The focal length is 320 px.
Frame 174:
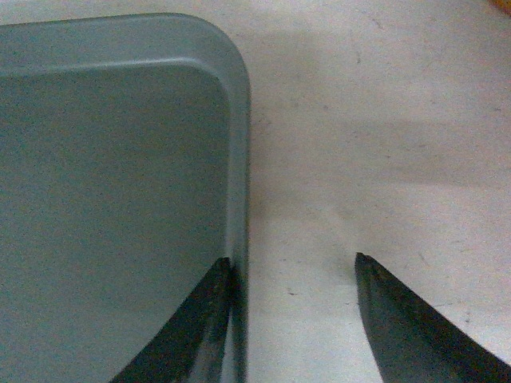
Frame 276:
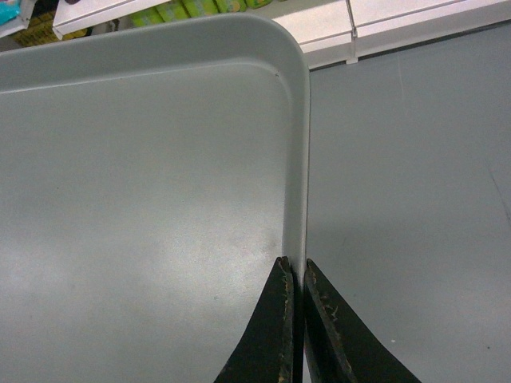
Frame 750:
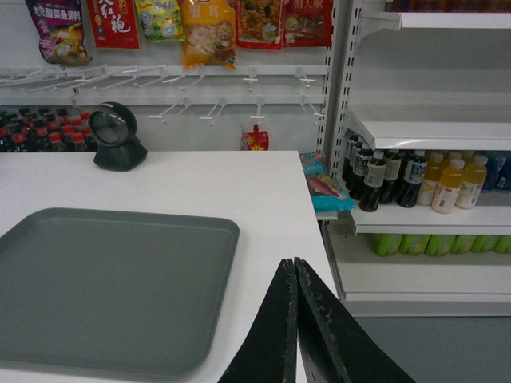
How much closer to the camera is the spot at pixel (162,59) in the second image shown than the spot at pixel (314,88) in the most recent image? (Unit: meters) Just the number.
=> 0.964
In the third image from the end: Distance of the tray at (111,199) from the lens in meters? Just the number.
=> 0.116
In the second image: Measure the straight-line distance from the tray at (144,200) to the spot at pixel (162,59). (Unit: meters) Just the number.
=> 0.063
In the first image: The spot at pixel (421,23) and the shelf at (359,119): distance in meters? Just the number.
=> 0.049
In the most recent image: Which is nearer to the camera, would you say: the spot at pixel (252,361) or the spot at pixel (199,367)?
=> spot at pixel (252,361)
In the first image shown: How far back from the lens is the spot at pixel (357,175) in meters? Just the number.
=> 0.112
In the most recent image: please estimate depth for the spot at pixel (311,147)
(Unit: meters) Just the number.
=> 1.214
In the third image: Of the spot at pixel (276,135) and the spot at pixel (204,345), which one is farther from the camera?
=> spot at pixel (276,135)
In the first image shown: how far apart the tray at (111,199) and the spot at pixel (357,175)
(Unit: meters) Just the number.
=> 0.089
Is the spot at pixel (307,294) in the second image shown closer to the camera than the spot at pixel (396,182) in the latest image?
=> Yes
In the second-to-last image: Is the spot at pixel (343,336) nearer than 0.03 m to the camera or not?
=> No
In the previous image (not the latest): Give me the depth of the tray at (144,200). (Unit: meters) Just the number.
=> 0.122
